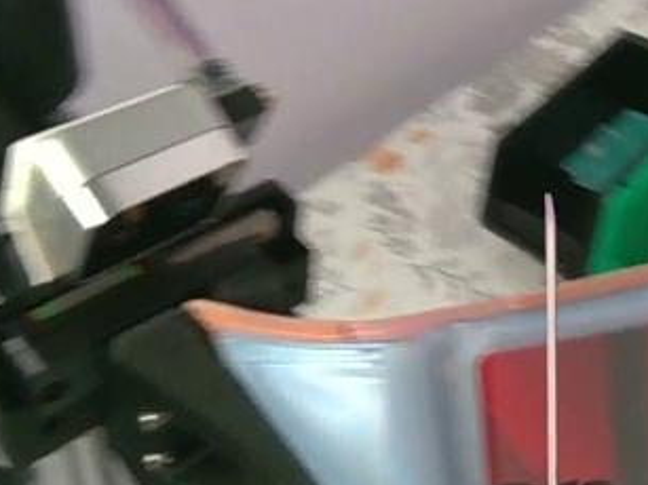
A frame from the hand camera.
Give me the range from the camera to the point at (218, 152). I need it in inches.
Around 9.0 in

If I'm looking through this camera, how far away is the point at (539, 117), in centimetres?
Around 64.9 cm

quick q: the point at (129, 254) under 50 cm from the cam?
Yes

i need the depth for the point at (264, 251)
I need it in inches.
Around 11.9 in

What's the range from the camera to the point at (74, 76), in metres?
Around 0.304 m

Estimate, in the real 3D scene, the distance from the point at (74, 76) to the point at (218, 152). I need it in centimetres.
Around 9.6 cm

